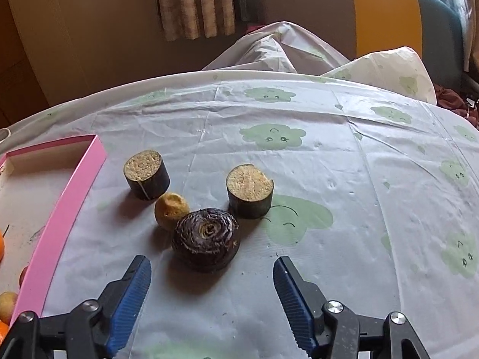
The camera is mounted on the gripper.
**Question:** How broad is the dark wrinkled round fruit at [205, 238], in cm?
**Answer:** 4.1 cm

